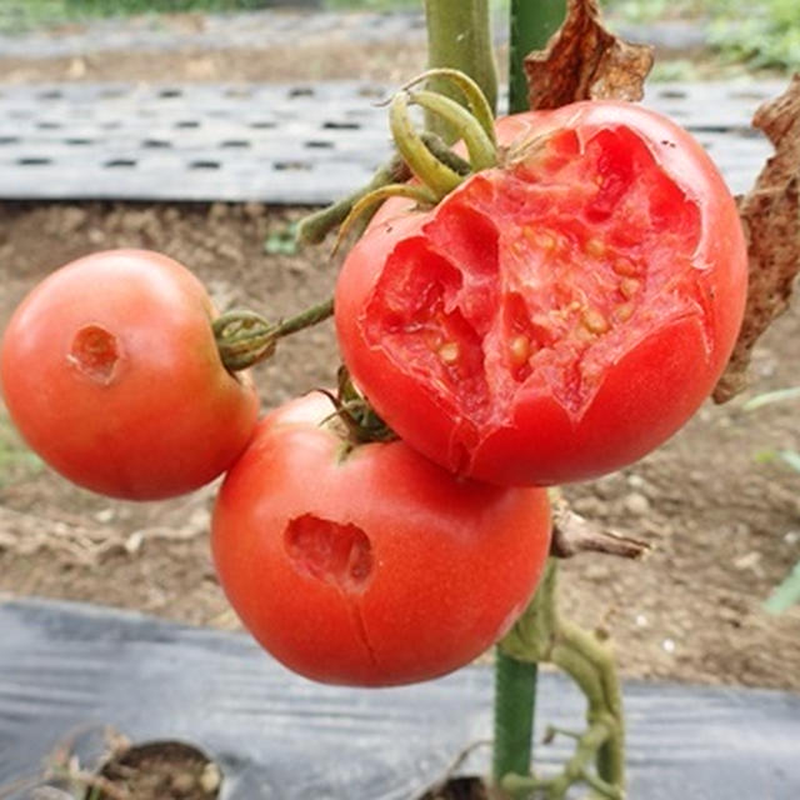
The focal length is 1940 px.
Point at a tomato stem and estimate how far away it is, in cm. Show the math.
Location: (379, 180)
Edge pixels: (296, 236), (449, 148)
Size in the image = sqrt((449 - 296)**2 + (236 - 148)**2) = 177 px
Actual size ~ 3.8 cm
Distance from the camera = focal length * actual size / size in the image = 1940 * 3.8 / 177 = 41.6 cm
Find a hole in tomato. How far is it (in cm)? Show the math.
Location: (539, 278)
Edge pixels: (401, 368), (676, 185)
Size in the image = sqrt((676 - 401)**2 + (368 - 185)**2) = 330 px
Actual size ~ 6.3 cm
Distance from the camera = focal length * actual size / size in the image = 1940 * 6.3 / 330 = 37.0 cm
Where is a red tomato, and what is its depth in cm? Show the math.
Location: (550, 300)
Edge pixels: (378, 409), (726, 191)
Size in the image = sqrt((726 - 378)**2 + (409 - 191)**2) = 411 px
Actual size ~ 7.8 cm
Distance from the camera = focal length * actual size / size in the image = 1940 * 7.8 / 411 = 36.8 cm
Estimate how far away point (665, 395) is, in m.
0.36
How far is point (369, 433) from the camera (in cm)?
43.2
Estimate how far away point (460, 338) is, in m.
0.37
